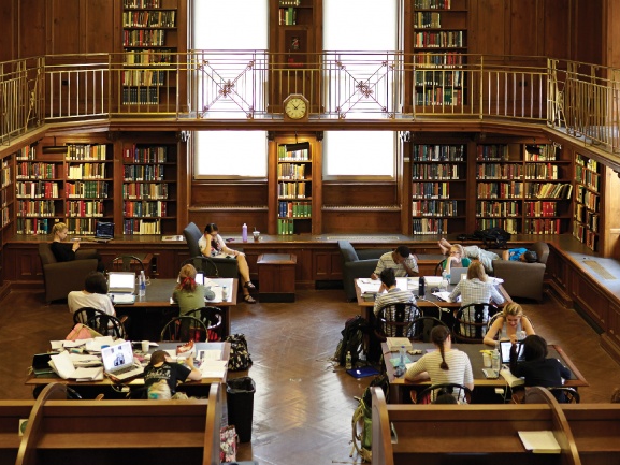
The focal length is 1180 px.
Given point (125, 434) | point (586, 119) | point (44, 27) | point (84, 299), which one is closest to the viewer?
point (125, 434)

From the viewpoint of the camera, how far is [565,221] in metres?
15.3

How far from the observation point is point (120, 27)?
1521cm

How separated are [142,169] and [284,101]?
211 centimetres

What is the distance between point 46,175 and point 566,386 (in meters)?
8.43

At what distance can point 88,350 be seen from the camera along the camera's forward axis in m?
9.30

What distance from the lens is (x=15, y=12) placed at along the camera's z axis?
15.0 metres

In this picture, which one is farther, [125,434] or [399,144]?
[399,144]

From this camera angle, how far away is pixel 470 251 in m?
13.1

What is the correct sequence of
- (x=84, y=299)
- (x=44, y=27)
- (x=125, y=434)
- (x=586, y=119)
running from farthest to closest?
(x=44, y=27)
(x=586, y=119)
(x=84, y=299)
(x=125, y=434)

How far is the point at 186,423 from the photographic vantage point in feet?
22.0

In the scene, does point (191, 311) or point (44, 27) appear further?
point (44, 27)

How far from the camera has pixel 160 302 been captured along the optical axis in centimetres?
1129

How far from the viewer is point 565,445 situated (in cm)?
633

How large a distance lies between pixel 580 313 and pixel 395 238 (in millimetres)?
2667

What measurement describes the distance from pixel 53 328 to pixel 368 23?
19.3ft

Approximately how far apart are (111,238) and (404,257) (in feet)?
14.0

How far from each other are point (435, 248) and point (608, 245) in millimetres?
2158

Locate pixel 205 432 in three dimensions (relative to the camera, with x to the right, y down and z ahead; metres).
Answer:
(-0.57, 1.09, 6.45)

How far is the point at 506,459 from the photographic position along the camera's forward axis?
6.49m

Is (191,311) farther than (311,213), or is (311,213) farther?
(311,213)

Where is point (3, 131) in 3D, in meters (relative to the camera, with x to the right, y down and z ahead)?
(-3.35, -1.10, 12.87)

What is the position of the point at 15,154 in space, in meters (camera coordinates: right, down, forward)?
(-3.68, -0.98, 14.71)
